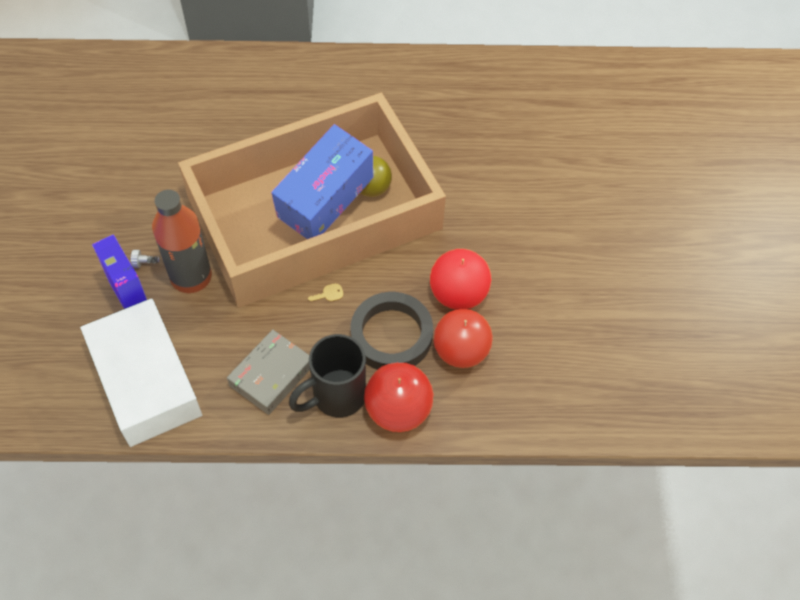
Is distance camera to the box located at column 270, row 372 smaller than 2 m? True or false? true
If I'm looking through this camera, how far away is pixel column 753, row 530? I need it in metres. about 2.04 m
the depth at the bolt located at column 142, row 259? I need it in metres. about 1.30 m
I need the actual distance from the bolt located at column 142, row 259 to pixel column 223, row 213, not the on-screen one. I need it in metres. about 0.13 m
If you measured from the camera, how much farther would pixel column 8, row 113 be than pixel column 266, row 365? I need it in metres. about 0.23 m
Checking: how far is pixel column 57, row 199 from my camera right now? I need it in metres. about 1.37 m
